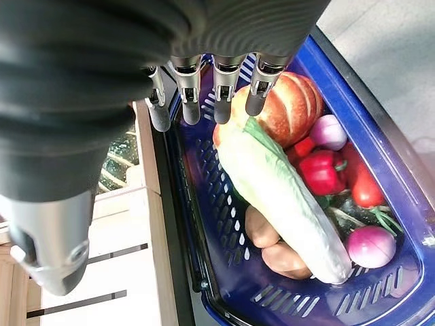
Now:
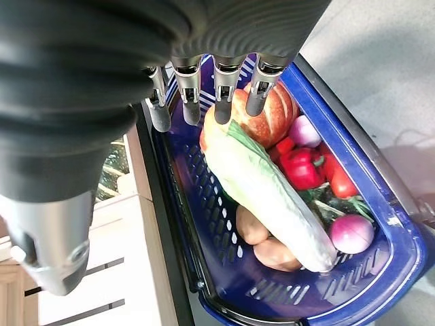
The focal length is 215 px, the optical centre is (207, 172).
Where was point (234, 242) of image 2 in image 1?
[242, 243]
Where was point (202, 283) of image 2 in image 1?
[206, 284]
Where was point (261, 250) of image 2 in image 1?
[269, 255]
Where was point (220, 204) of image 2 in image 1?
[229, 203]
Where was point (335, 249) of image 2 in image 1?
[350, 261]
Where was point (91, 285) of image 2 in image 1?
[95, 274]
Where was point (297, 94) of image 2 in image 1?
[327, 90]
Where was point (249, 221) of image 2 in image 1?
[258, 222]
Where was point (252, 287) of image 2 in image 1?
[257, 293]
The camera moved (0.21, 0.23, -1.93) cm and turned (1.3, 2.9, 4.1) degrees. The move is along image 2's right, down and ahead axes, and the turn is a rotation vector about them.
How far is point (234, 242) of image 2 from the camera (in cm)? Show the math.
Match in image 1: (242, 243)
Lens distortion: small
With the camera's turn undone = (242, 243) rotated by (-1.3, -2.9, -4.1) degrees = (236, 246)
Shift in y = 246 - 242 = 4 px, too small to triangulate
Depth: about 48.6 cm
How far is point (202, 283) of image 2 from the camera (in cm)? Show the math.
Match in image 1: (206, 284)
Lens distortion: small
With the camera's turn undone = (206, 284) rotated by (-1.3, -2.9, -4.1) degrees = (203, 291)
Shift in y = 291 - 283 = 8 px, too small to triangulate
Depth: about 36.9 cm
